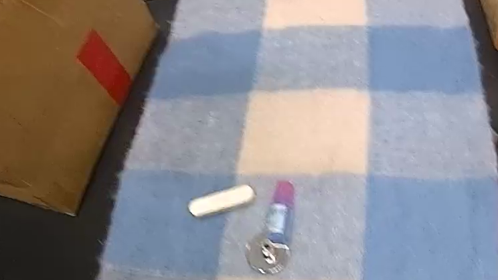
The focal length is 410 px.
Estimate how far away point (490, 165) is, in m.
0.337
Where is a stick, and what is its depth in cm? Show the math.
Pixel: (220, 200)
Opposite edges: (188, 211), (255, 191)
Apparent span = sqrt((255 - 188)^2 + (211 - 191)^2) = 70 px
True span ≈ 6.6 cm
Depth = focal length * true span / apparent span = 410 * 6.6 / 70 = 38.7 cm
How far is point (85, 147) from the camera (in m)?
0.437
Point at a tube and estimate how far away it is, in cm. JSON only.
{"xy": [280, 213], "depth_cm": 36.2}
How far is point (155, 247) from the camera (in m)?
0.396
